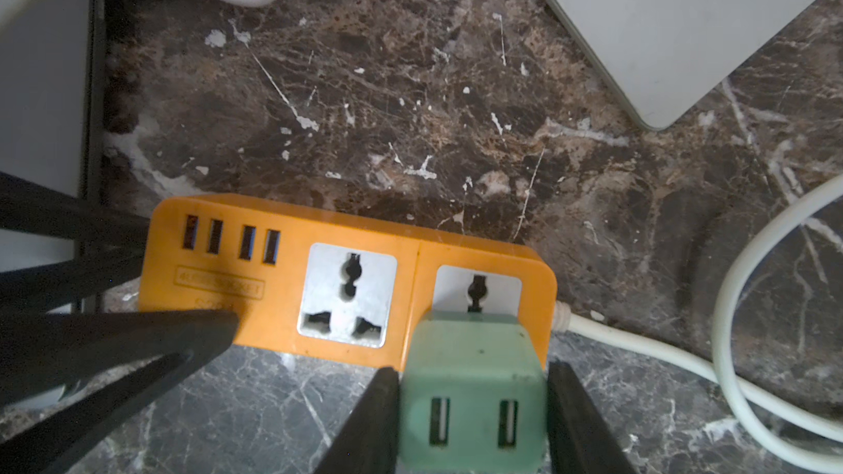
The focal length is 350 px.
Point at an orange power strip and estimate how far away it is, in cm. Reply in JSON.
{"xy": [329, 281], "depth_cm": 13.4}
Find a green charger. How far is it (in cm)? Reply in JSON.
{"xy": [473, 386], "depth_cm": 8.6}
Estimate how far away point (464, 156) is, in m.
0.167
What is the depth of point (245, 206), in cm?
13.6
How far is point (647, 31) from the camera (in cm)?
15.7
